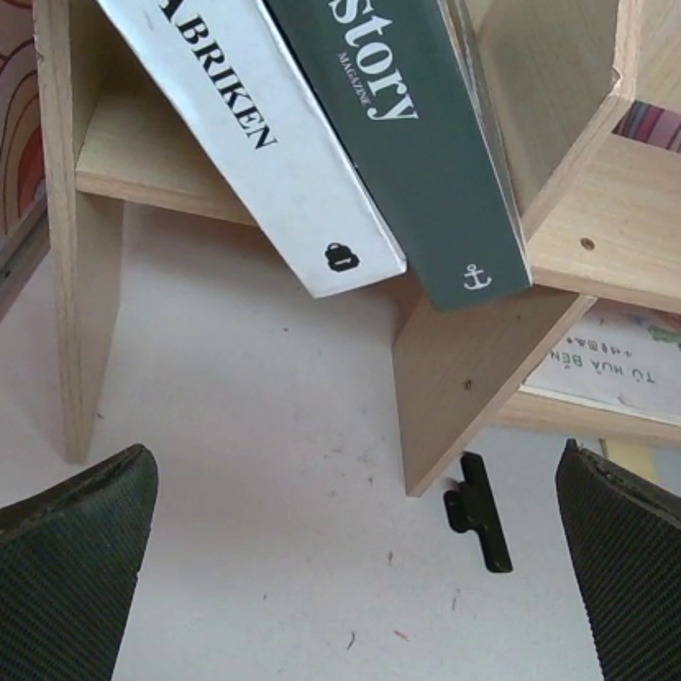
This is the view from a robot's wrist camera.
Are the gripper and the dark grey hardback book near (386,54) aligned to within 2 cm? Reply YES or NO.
NO.
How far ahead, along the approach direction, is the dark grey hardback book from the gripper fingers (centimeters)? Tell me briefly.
The dark grey hardback book is 9.4 cm ahead.
